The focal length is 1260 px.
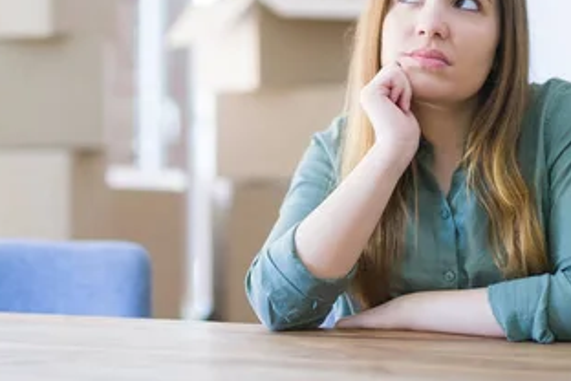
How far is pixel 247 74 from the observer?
9.77 feet

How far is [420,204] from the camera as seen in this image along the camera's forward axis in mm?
1543

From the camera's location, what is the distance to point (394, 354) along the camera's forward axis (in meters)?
1.25

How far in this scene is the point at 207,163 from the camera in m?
3.14

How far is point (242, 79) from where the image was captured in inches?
118

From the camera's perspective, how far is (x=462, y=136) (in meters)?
1.58

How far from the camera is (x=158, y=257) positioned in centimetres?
330

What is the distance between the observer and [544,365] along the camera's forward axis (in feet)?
3.91

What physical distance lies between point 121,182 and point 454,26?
6.47 ft

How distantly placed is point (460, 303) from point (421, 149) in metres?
0.25

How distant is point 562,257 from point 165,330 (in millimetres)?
461

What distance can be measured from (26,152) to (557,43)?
497cm

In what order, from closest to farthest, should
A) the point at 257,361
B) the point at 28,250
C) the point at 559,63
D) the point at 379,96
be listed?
1. the point at 257,361
2. the point at 379,96
3. the point at 28,250
4. the point at 559,63

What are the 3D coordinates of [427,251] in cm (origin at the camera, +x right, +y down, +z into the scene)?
(17, 7, 152)

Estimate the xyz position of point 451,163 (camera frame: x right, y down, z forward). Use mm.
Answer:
(206, -33, 1566)

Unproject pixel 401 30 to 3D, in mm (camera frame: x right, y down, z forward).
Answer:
(141, -194, 1522)

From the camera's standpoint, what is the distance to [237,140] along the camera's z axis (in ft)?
9.98

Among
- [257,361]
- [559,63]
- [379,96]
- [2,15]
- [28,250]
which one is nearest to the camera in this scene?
[257,361]

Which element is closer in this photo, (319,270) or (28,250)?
(319,270)

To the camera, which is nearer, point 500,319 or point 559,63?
point 500,319

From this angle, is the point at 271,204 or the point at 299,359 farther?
the point at 271,204

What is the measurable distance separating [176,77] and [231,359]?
16.1 feet
